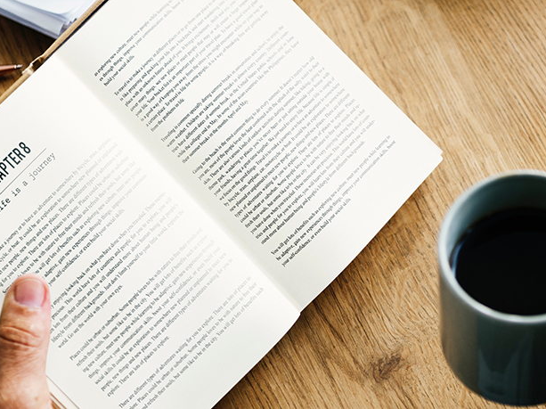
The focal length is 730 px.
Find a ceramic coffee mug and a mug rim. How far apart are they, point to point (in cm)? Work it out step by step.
Ceramic coffee mug: at (513, 336), depth: about 32.3 cm
Mug rim: at (517, 317), depth: about 31.4 cm
Offset across the image: about 0.9 cm
Depth offset = 32.3 - 31.4 = 0.9 cm
Straight-line distance = sqrt(offset across the image^2 + depth offset^2) = sqrt(0.9^2 + 0.9^2) = 1.3 cm
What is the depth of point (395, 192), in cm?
53.5
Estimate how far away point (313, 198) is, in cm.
52.8
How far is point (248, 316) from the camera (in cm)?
50.9
